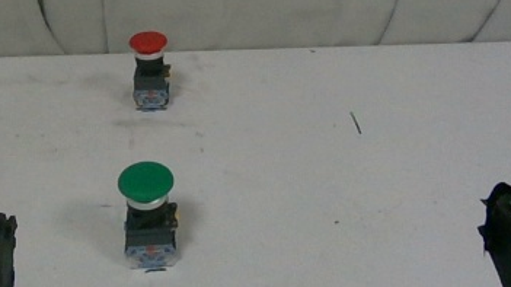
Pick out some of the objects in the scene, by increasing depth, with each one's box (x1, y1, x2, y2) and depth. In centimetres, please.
- green push button: [118, 162, 173, 205]; 39.2 cm
- red push button: [130, 31, 167, 55]; 57.2 cm

